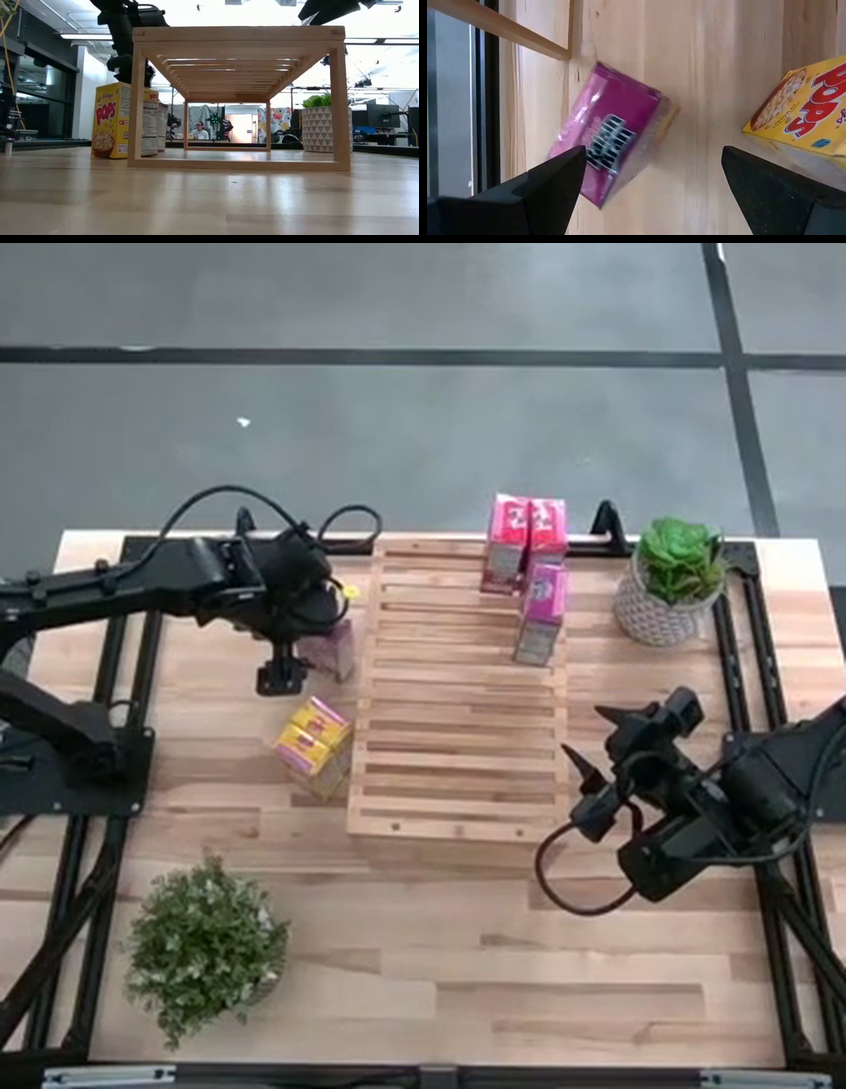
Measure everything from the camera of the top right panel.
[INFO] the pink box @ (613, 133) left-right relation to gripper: left
